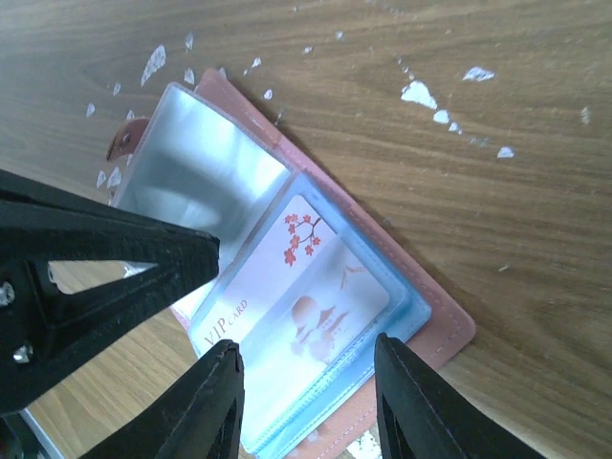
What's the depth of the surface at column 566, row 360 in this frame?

Roughly 10.1 centimetres.

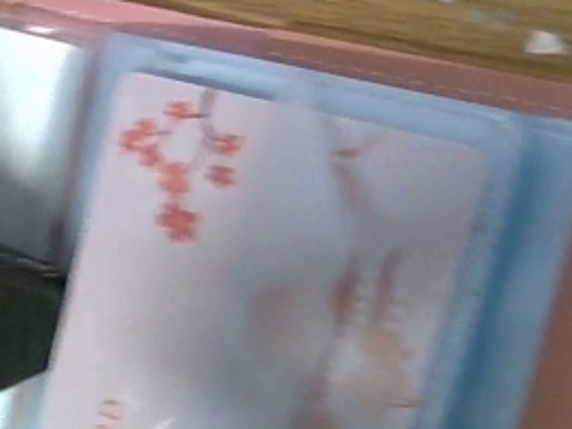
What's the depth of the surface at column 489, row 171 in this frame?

Roughly 11.2 centimetres.

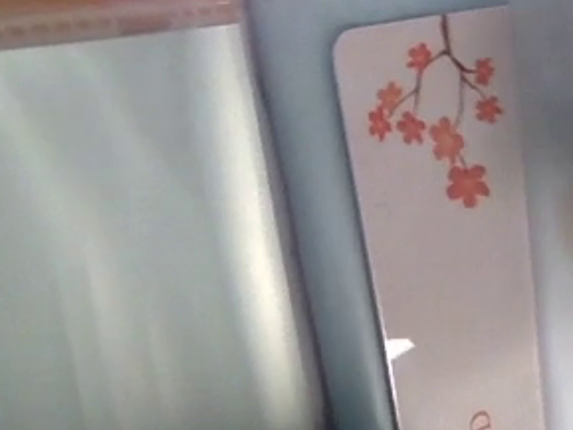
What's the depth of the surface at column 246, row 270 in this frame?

Roughly 8.3 centimetres.

